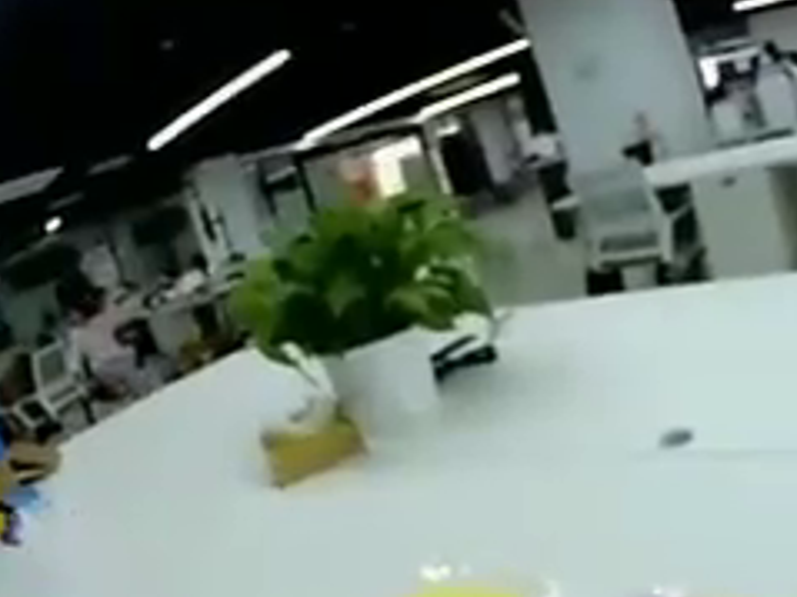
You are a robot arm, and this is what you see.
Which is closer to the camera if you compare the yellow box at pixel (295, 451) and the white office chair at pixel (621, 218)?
yellow box
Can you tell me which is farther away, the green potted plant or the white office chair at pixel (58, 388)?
white office chair
